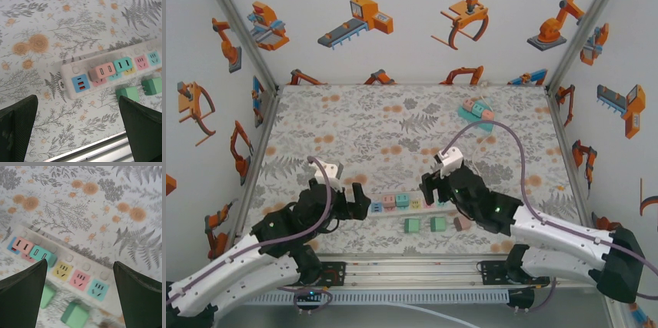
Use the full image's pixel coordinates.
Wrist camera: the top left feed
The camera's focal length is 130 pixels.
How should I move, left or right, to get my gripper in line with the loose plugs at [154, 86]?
right

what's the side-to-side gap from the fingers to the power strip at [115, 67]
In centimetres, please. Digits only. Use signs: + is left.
-7.3

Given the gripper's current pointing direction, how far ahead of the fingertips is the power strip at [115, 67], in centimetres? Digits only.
10.8

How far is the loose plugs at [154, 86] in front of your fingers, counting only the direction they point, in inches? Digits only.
5.0

